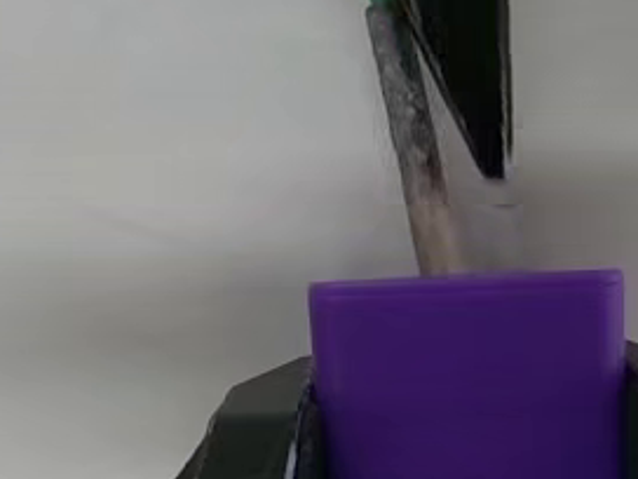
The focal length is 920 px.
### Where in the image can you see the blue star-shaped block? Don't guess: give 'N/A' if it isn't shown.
N/A

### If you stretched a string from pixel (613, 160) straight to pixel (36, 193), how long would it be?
0.068 m.

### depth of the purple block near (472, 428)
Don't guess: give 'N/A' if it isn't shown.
0.081 m.

